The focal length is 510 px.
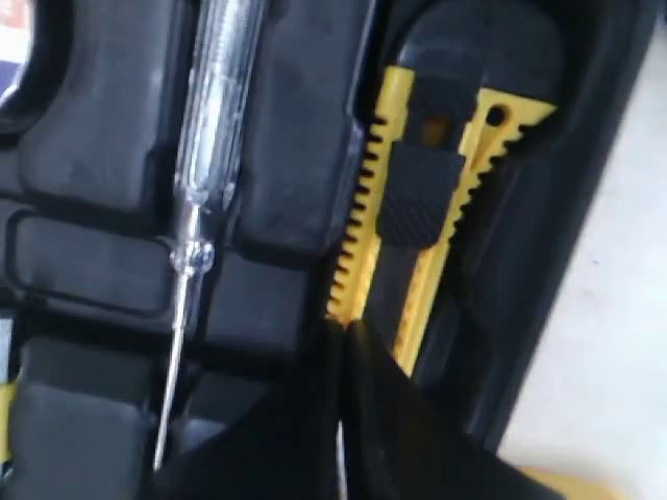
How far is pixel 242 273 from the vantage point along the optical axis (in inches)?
5.29

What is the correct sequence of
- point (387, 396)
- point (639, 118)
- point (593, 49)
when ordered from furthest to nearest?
point (639, 118) → point (593, 49) → point (387, 396)

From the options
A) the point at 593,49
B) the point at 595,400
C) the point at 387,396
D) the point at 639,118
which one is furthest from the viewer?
the point at 595,400

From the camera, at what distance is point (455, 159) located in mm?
113

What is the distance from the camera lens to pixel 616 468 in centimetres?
15.7

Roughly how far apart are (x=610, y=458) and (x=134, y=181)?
0.155 m

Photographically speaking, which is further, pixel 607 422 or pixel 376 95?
pixel 607 422

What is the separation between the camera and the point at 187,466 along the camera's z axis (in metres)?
0.058

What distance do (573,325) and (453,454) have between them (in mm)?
93

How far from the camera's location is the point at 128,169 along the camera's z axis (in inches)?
4.44

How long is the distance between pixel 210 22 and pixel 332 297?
0.066 meters

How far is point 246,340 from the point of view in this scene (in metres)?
0.139

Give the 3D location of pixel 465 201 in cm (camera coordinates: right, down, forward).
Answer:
(3.1, -0.6, 11.9)

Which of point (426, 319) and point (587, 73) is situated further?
point (426, 319)

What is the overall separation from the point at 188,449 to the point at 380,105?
0.097 m

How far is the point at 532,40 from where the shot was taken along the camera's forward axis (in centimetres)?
10.9

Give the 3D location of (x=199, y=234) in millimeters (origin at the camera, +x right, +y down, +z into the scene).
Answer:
(-31, 1, 120)

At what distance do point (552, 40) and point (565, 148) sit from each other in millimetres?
23

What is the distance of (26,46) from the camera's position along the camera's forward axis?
0.338ft

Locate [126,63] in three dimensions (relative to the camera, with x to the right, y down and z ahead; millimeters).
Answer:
(-42, -34, 106)

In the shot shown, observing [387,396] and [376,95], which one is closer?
[387,396]

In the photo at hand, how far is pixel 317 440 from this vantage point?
6.8cm

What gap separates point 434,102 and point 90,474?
12.6 centimetres
